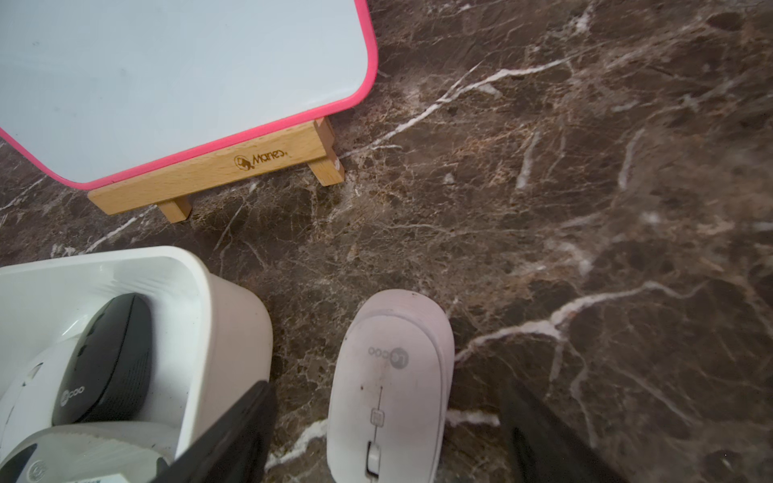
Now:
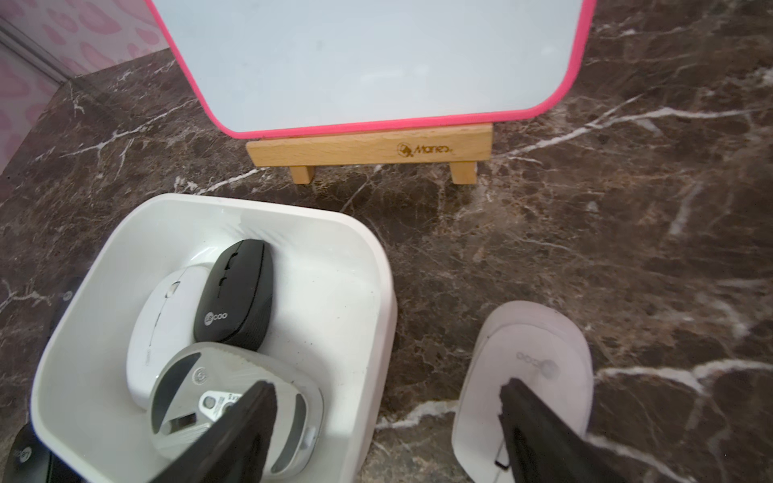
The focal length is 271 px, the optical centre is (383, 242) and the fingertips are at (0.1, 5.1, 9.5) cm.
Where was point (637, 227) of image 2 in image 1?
[488, 189]
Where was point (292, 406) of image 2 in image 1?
[152, 473]
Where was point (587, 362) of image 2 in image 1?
[441, 339]
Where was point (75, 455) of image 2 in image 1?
out of view
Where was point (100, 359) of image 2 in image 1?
out of view
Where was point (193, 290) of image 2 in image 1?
[59, 368]
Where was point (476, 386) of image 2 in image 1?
[339, 395]
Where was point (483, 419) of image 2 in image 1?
[349, 430]
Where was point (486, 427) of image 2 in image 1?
[352, 438]
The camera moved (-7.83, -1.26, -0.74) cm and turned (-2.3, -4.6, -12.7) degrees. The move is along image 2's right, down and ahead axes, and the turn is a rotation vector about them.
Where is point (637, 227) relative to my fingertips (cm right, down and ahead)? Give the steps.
Same point in image 1: (488, 189)
Lens distortion: small
With the camera's turn undone = (488, 189) rotated by (2.3, 4.6, 12.7) degrees = (525, 204)
Parallax in x = 525 - 637 = -112 px
Pixels from centre = 525 - 383 = 142 px
Depth = (focal length × move right - pixels from centre × move ahead) / parallax = (271 × (-7.83) - 142 × (-0.74)) / (-112) = (-2121.93 - (-105.08)) / (-112) = -2016.85 / (-112) = 18.0 cm
Right of the camera = (x - centre x) × depth / focal length = (637 - 383) × 18.0 / 271 = 16.9 cm
Down from the camera = (y - centre y) × depth / focal length = (227 - 242) × 18.0 / 271 = -1.0 cm
From the fingertips = (right, down, depth) - fingertips = (16.9, -1.0, 18.0) - (0.1, 5.1, 9.5) = (16.8, -6.1, 8.5) cm
Between the fingers? no
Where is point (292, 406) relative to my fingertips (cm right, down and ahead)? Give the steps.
Same point in image 1: (152, 473)
Lens distortion: small
With the camera's turn undone = (152, 473) rotated by (2.3, 4.6, 12.7) degrees = (154, 392)
Parallax in x = 154 - 292 = -138 px
Pixels from centre = 154 - 383 = -229 px
Depth = (focal length × move right - pixels from centre × move ahead) / parallax = (271 × (-7.83) - (-229) × (-0.74)) / (-138) = (-2121.93 - 169.46) / (-138) = -2291.39 / (-138) = 16.6 cm
Right of the camera ≈ -5.6 cm
Down from the camera ≈ 9.4 cm
From the fingertips = (right, down, depth) - fingertips = (-5.6, 9.4, 16.6) - (0.1, 5.1, 9.5) = (-5.7, 4.3, 7.1) cm
Between the fingers? no
